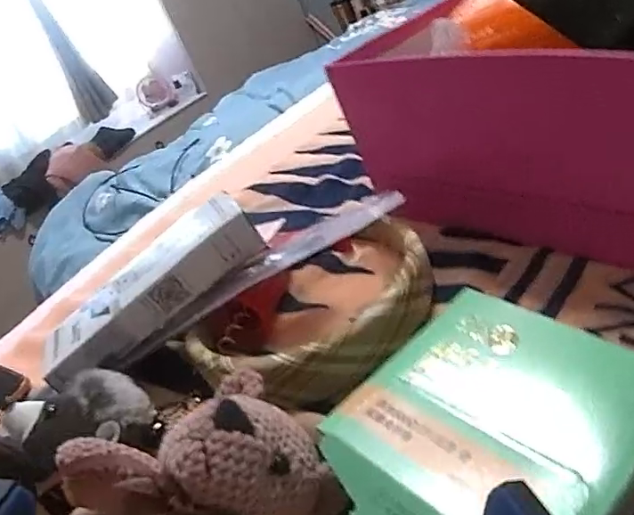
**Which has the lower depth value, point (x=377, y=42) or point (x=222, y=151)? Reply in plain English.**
Point (x=377, y=42), by the look of it.

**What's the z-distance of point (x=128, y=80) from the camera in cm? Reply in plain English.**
Estimated at 254.5 centimeters.

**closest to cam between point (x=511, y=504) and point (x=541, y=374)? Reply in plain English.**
Point (x=511, y=504) is closer.

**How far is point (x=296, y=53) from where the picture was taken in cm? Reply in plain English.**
292.5 centimeters from the camera.

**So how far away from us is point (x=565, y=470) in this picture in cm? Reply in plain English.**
Around 14.1 centimeters.

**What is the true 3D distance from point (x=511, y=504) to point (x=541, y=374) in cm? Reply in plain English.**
They're about 9.0 centimeters apart.

